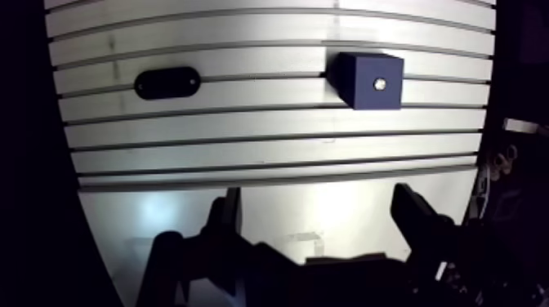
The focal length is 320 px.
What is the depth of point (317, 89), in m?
0.474
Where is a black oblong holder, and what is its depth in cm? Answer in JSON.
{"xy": [167, 82], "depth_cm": 44.2}
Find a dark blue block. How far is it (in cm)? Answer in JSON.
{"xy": [372, 81], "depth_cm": 40.0}
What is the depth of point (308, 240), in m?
0.577
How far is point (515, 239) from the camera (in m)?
2.036
